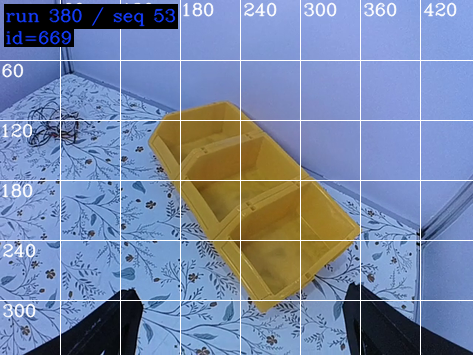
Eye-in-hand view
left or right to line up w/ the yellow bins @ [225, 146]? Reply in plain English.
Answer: Left, no doubt.
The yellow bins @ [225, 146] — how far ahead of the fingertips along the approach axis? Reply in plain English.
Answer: Something like 0.322 metres.
